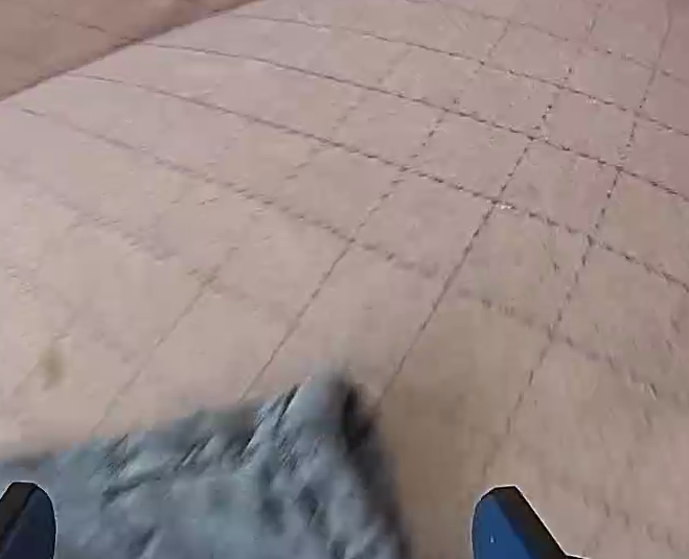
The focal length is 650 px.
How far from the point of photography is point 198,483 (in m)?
0.15

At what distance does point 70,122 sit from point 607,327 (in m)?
0.23

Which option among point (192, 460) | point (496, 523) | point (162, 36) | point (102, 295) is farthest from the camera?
point (162, 36)

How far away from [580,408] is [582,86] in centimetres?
12.9

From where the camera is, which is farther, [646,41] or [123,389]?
[646,41]

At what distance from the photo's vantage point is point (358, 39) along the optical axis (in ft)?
0.86

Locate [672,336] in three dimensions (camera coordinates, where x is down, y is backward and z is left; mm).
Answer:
(15, -173, -97)

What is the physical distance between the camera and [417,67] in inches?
9.72

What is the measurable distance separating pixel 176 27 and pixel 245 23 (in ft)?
0.13

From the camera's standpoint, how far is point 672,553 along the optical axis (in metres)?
0.14

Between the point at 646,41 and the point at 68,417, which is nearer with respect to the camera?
the point at 68,417

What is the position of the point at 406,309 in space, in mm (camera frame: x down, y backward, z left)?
(9, -190, -18)

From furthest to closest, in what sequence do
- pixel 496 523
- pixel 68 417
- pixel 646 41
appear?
pixel 646 41 → pixel 68 417 → pixel 496 523

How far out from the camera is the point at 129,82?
27.7cm

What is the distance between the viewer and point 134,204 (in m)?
0.23

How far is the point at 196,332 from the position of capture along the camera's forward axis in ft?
0.64

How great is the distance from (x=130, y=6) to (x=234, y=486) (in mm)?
240

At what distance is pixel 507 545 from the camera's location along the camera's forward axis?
9.5 centimetres

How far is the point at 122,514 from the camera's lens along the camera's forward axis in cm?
14.9

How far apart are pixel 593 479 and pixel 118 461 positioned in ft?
0.42

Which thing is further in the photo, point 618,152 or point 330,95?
point 330,95

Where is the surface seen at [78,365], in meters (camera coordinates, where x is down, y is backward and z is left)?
(0.027, -0.196, 0.086)

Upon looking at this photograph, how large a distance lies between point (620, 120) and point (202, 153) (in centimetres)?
15.7
